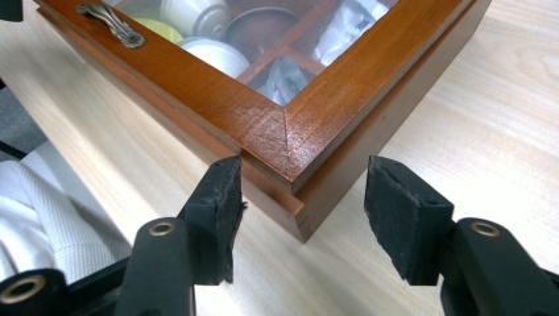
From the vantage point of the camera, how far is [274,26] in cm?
16.1

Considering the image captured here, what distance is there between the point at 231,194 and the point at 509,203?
0.482 feet

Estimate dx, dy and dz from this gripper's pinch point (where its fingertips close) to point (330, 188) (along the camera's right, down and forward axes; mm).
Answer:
(14, 7, 13)

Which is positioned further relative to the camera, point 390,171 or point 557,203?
point 557,203

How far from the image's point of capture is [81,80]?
9.70 inches

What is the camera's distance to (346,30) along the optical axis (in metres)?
0.162

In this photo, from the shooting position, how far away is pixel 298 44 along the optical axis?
0.496 ft

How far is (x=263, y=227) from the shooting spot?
158 mm

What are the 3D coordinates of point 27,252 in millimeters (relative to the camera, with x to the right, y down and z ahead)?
(-197, 74, 223)

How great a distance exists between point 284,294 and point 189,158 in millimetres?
102

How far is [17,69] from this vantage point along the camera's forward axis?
26.9 centimetres

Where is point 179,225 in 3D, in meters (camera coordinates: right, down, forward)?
(-0.023, 0.016, 0.067)

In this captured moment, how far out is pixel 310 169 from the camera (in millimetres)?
103

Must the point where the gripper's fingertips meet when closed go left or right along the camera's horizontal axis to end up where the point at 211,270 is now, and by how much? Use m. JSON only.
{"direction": "left", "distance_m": 0.026}

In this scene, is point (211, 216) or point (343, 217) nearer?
point (211, 216)

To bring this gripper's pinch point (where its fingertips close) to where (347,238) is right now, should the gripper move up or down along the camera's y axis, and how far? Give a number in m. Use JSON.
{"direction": "down", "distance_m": 0.036}

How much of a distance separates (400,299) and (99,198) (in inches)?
7.28

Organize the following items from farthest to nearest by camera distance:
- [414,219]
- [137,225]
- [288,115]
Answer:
[137,225]
[288,115]
[414,219]

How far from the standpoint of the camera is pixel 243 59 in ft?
0.498

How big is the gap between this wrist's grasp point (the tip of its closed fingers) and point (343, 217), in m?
0.056

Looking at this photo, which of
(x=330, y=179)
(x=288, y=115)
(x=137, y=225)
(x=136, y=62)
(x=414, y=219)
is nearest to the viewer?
(x=414, y=219)

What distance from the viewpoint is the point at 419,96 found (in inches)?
6.81

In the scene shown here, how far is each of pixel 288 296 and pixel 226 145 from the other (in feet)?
0.267

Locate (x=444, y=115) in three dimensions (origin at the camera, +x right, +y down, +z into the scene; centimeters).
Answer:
(10.3, -2.6, 17.6)

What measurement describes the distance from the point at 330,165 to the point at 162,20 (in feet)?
0.570

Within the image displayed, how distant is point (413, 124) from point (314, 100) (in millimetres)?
107

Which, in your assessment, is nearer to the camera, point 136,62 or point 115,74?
point 136,62
